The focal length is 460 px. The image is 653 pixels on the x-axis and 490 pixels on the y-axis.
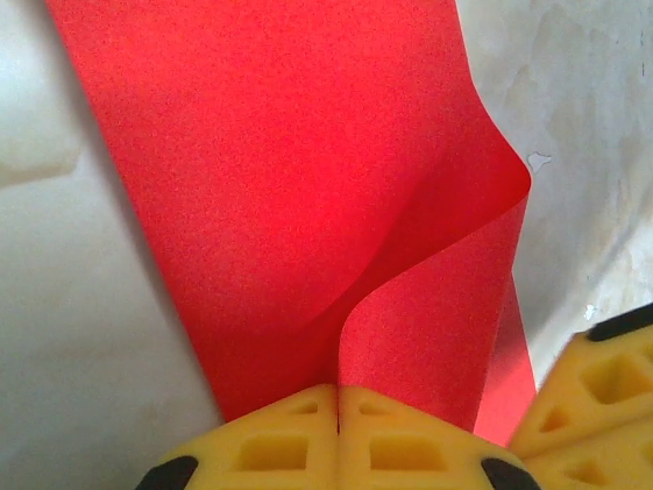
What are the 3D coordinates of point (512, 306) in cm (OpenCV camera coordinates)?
(5.9, 1.9, 14.3)

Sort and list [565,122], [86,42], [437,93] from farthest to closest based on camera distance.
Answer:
[565,122], [437,93], [86,42]

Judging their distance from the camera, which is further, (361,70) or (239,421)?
(361,70)

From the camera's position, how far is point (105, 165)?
6.8cm

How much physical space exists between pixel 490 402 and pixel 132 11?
0.132m

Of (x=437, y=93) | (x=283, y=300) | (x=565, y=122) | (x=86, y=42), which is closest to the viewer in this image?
(x=86, y=42)

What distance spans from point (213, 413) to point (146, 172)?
4.3 cm

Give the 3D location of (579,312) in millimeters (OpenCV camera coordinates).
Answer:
(98, 26, 175)

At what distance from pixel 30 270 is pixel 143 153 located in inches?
0.91

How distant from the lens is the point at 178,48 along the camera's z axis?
0.241 ft

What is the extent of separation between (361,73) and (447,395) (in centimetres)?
8.3

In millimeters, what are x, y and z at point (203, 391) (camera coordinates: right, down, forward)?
(-21, 25, 79)

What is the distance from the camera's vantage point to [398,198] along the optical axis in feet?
0.353

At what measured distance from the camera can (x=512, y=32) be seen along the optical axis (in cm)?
13.8

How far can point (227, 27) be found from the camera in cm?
7.9

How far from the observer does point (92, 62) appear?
0.066 meters

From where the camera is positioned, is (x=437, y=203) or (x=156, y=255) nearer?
(x=156, y=255)

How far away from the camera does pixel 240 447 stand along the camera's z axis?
0.227 ft

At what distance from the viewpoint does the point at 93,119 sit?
67mm

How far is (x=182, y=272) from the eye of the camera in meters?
0.075

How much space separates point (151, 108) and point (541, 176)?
0.128 metres

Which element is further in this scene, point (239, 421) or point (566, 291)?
point (566, 291)

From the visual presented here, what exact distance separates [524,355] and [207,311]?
11.4 centimetres
